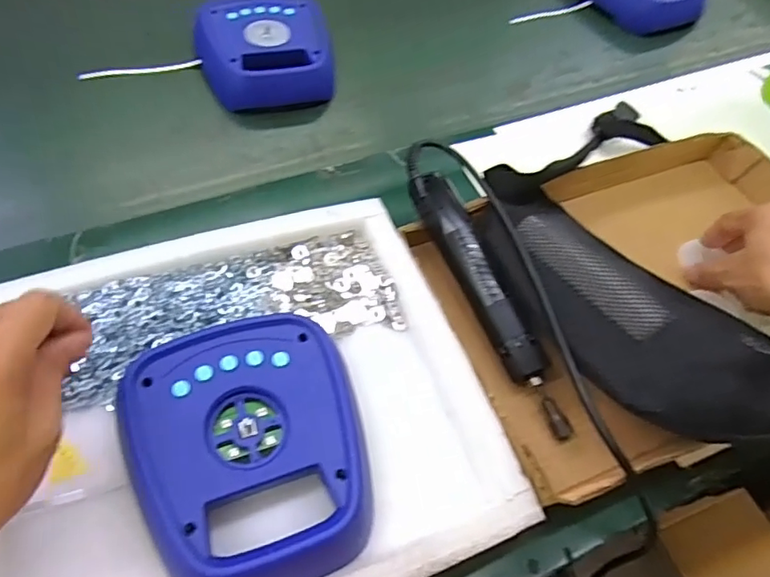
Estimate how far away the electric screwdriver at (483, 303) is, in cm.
46.0
